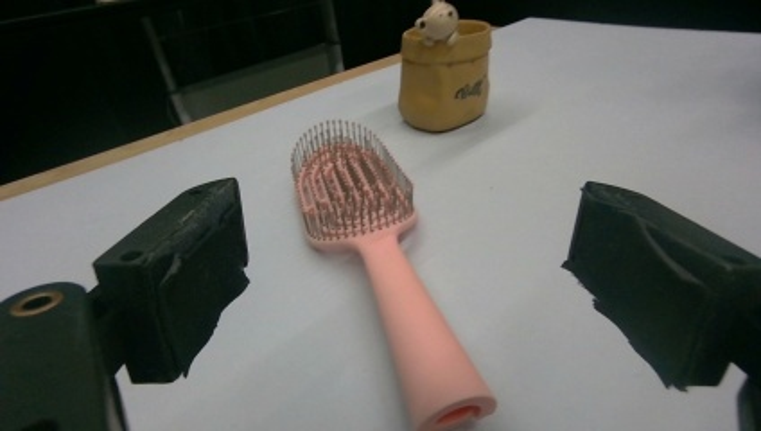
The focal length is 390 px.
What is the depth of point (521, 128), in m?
0.337
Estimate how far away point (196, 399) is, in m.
0.164
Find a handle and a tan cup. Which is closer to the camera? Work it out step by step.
Handle: at (447, 394), depth ≈ 12.6 cm
Tan cup: at (446, 70), depth ≈ 31.5 cm
Depths: 12.6 < 31.5
Closer: handle
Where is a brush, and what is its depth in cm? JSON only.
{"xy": [352, 184], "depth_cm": 24.7}
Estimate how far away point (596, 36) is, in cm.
54.1
